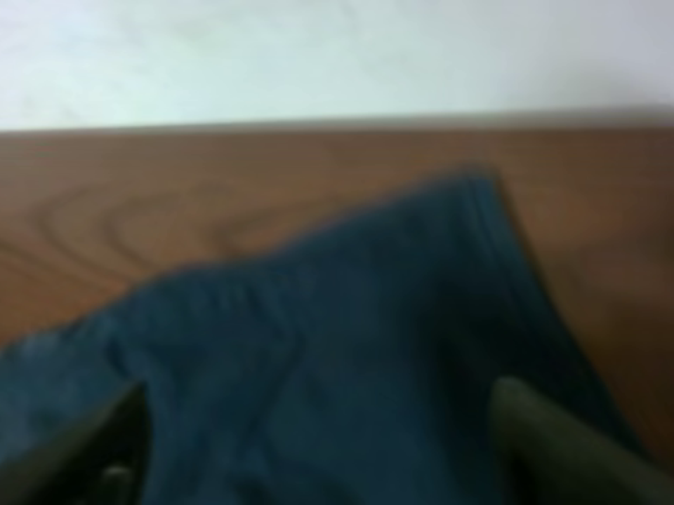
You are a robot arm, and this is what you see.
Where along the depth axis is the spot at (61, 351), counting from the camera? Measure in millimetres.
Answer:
Close to 287 mm.
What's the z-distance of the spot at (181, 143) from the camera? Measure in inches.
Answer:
The depth is 14.4 in.
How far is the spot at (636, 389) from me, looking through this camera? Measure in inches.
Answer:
About 7.2 in from the camera.
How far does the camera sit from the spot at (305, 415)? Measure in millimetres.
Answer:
Approximately 217 mm.
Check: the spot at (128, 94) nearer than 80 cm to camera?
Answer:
Yes.
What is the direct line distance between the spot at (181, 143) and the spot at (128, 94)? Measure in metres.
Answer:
Roughly 0.058 m.
